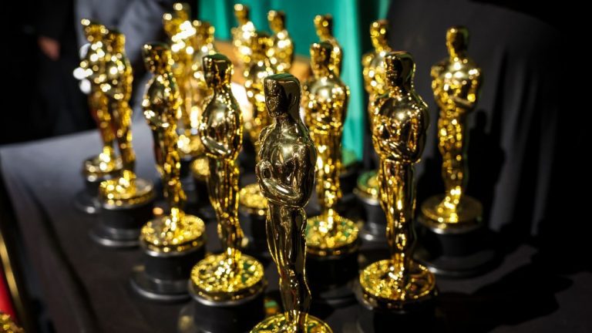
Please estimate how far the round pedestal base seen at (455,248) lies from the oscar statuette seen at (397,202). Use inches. 8.0
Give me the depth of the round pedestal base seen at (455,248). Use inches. 50.4
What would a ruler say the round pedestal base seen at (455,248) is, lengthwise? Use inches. 4.6
